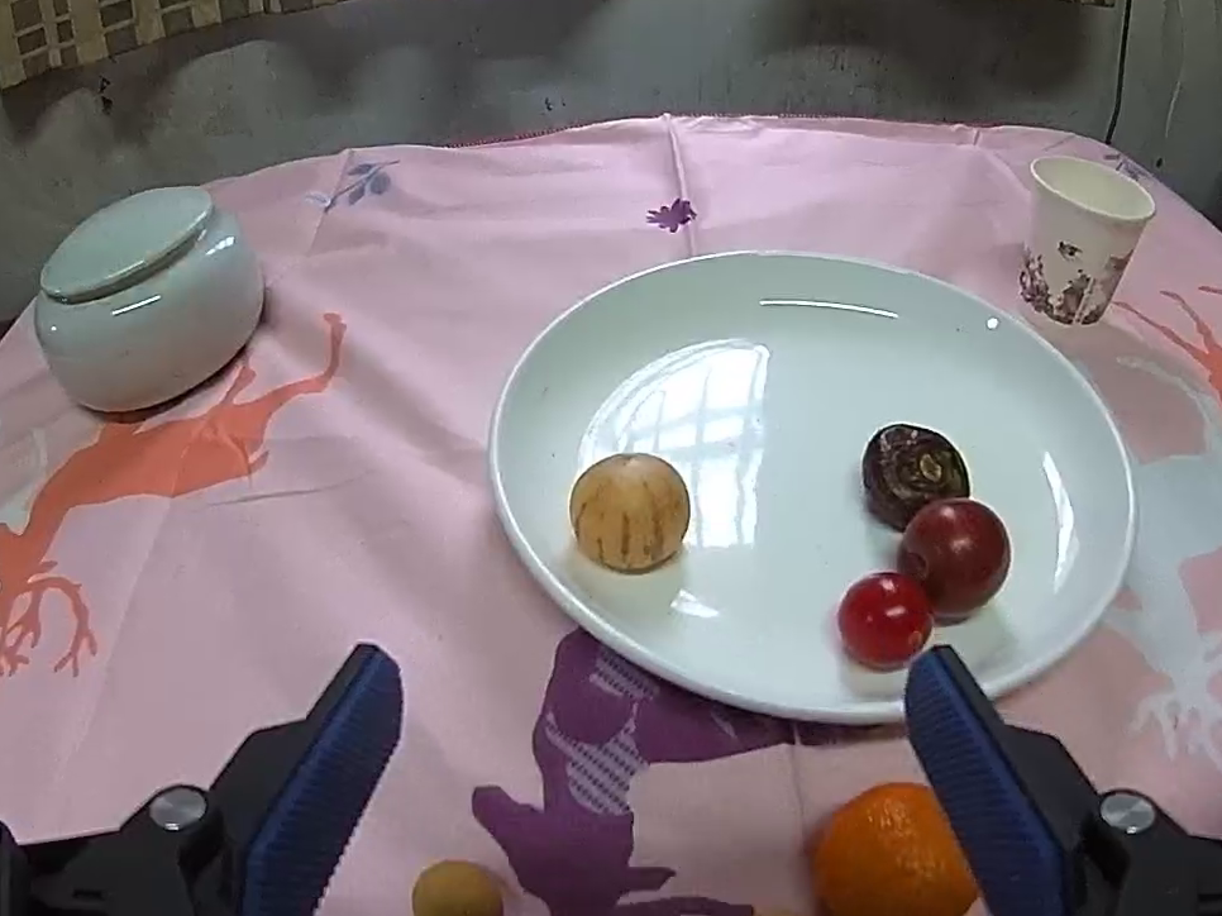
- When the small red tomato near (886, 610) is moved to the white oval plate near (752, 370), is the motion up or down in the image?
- Up
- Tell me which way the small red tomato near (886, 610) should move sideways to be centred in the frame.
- Left
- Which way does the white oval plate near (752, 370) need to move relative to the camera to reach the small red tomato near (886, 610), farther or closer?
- Closer
